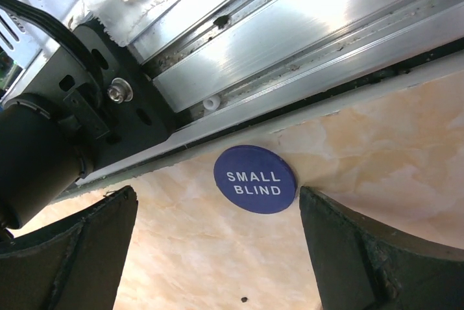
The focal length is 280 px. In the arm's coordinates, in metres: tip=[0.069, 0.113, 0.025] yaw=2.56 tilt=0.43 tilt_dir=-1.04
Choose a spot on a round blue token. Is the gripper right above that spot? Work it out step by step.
Round blue token: pixel (255, 179)
Going straight down, the gripper lands at: (227, 172)
Offset right in the picture ~ 0.016 m
Offset up in the picture ~ 0.002 m
Picture right, in the arm's axes = (cos(yaw), sin(yaw)) = (cos(2.56), sin(2.56)) = (-0.836, 0.549)
Picture up, in the arm's axes = (-sin(yaw), cos(yaw)) = (-0.549, -0.836)
Move = offset right * picture right + offset up * picture up = 0.016 * (-0.836, 0.549) + 0.002 * (-0.549, -0.836) = (-0.014, 0.007) m
Goal = tip + move = (0.069, 0.113) + (-0.014, 0.007) = (0.055, 0.120) m
Distance to move = sqrt((-0.014)**2 + 0.007**2) = 0.016 m
Lined up (within 0.02 m)? 0.016 < 0.02, so yes
